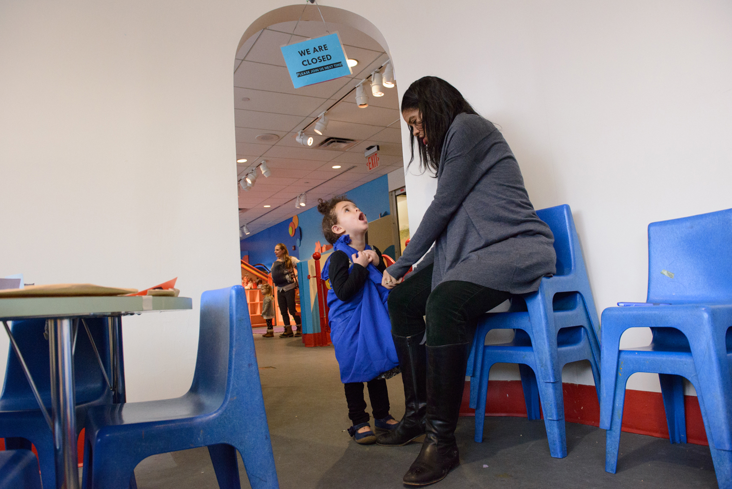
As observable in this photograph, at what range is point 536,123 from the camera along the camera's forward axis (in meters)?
1.96

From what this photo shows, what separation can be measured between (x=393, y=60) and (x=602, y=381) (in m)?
1.67

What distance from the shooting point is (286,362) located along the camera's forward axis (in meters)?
4.09

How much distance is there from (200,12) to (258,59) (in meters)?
1.90

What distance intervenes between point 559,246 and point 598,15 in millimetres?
854

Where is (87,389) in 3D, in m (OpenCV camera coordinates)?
(-0.75, 0.39, 1.30)

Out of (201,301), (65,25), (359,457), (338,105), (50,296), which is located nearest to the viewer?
(50,296)

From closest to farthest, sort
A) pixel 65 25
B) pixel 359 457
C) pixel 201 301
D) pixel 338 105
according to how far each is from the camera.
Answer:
1. pixel 201 301
2. pixel 359 457
3. pixel 65 25
4. pixel 338 105

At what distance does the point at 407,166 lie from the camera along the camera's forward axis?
2.26 meters

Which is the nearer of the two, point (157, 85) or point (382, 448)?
point (382, 448)

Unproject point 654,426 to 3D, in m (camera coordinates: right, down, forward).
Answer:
(0.93, 0.59, 1.55)

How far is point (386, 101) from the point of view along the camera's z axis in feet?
16.0

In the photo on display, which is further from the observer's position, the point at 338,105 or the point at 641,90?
the point at 338,105

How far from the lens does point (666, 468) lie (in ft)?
4.17

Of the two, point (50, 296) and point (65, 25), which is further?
point (65, 25)

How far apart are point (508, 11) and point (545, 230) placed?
1.09m

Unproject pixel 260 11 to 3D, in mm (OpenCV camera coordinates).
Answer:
(-470, -1035, 2148)

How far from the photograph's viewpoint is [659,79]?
5.20 feet

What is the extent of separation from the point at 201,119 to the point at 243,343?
1.40m

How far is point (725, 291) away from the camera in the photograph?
51.8 inches

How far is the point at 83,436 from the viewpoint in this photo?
1.57 meters

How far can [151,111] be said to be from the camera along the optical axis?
76.2 inches

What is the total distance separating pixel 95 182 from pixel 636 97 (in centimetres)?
196
